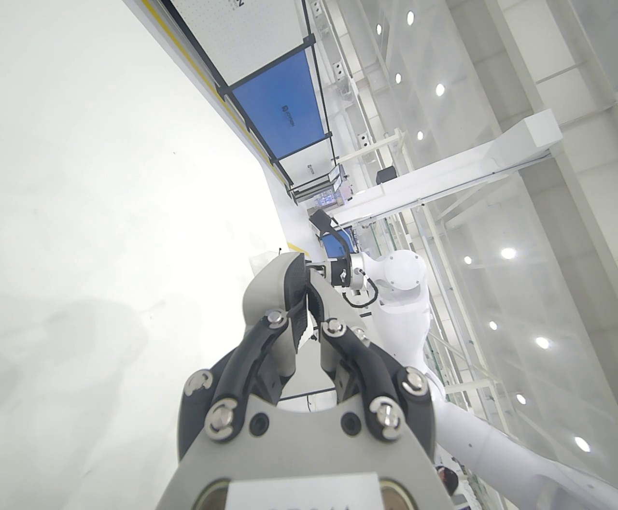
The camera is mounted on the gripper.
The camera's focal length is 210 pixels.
Input: Is pixel <316, 143> farther from the camera than pixel <496, 350>, or is it the other way around?
Output: Pixel <496, 350>.
Input: whether pixel <503, 228> is farther from the viewer than pixel <67, 21>
Output: Yes.
Input: What distance is pixel <456, 41> from the camera at?
Output: 3.01 meters.
Input: Am I right that pixel <548, 266> is closer to the camera than pixel <448, 143>, or not?
Output: Yes.
Input: Roughly how far is pixel <548, 266> from pixel <496, 350> in the actual scene?
Output: 1.72 meters.
